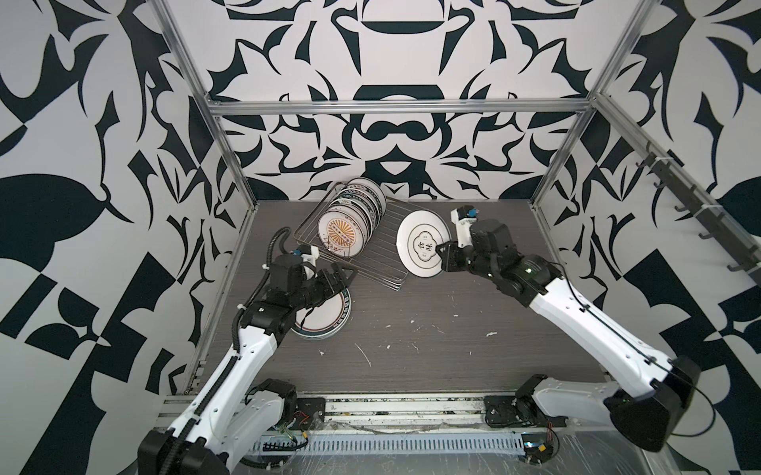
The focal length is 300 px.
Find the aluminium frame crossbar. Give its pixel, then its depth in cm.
(214, 106), 93.1 cm
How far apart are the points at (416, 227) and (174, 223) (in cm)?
65.9
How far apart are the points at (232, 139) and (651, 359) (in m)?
1.205
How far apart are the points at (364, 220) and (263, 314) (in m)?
0.499
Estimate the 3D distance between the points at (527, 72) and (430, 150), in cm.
37.1
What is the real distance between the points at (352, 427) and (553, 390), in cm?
46.8
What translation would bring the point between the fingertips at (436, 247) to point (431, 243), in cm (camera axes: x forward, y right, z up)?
1.0, -1.2, 1.2
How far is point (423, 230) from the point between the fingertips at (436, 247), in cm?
5.8
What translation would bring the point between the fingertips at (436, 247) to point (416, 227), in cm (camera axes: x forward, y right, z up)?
4.2, -4.6, 5.3
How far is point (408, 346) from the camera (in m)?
0.867
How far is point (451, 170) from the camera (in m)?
1.169
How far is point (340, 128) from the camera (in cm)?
102.1
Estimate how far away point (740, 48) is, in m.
0.565
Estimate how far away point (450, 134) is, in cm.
105.1
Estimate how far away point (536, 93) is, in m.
0.937
